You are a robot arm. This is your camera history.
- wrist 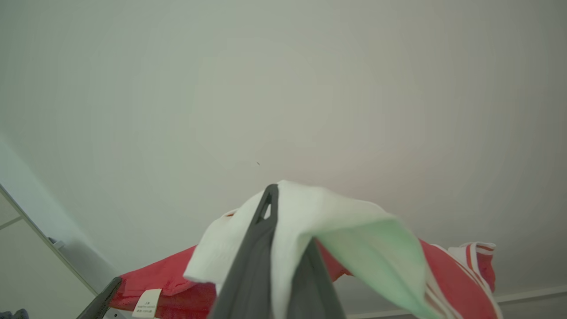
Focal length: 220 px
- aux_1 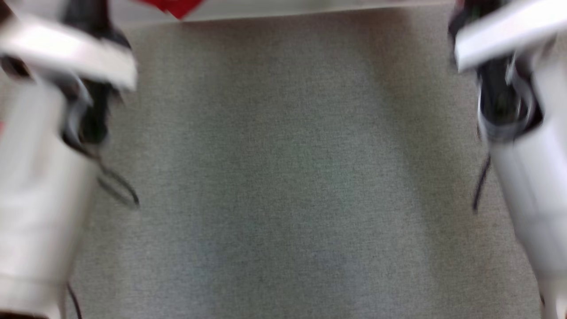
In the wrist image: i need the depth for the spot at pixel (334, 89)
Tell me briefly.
14.1 in, roughly.
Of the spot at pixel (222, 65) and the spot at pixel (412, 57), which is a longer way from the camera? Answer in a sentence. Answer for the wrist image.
It's the spot at pixel (222, 65).
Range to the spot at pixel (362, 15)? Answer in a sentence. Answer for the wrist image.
I'd estimate 11.7 in.
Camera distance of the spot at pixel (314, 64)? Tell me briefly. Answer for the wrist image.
13.7 in, roughly.
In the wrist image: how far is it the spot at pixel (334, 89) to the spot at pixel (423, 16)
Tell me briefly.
About 5.8 in, straight-line.
